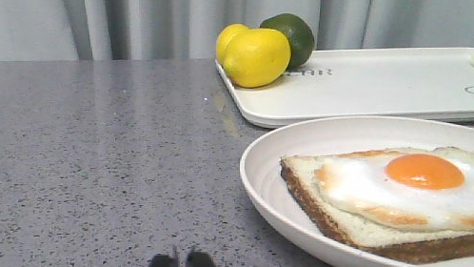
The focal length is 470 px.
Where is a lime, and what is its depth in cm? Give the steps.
Pixel: (291, 35)
Edge pixels: (277, 16), (307, 60)
Apparent span = √((307 - 277)² + (60 - 16)²) = 53 px
Actual span ≈ 6.6 cm
Distance = focal length · actual span / apparent span = 470 · 6.6 / 53 = 58.5 cm
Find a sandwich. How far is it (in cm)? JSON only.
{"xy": [392, 197], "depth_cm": 25.0}
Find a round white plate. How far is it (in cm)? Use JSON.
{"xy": [293, 225], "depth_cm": 22.0}
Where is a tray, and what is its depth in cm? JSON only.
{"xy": [367, 82], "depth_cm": 55.1}
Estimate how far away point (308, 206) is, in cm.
27.1
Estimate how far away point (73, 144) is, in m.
0.39
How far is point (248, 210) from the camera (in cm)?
29.1
